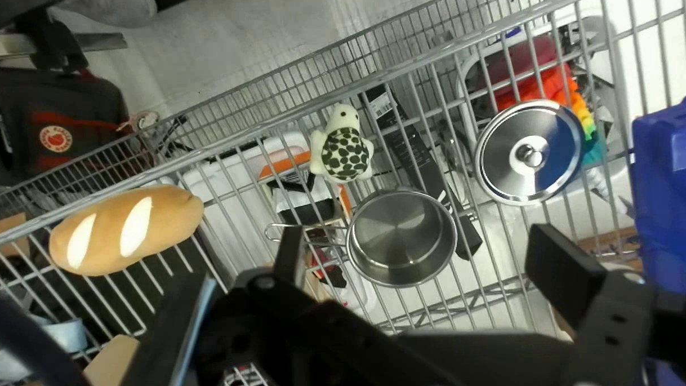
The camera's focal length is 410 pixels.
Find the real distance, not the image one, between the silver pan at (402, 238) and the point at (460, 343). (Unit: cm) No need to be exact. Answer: 31
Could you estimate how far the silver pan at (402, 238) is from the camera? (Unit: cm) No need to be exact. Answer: 40
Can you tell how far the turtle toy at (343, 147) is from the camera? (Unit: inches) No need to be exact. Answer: 13
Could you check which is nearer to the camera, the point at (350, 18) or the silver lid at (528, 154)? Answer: silver lid at (528, 154)
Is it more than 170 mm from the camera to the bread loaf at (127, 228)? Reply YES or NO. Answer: YES
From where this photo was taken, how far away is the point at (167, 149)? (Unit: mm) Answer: 1080
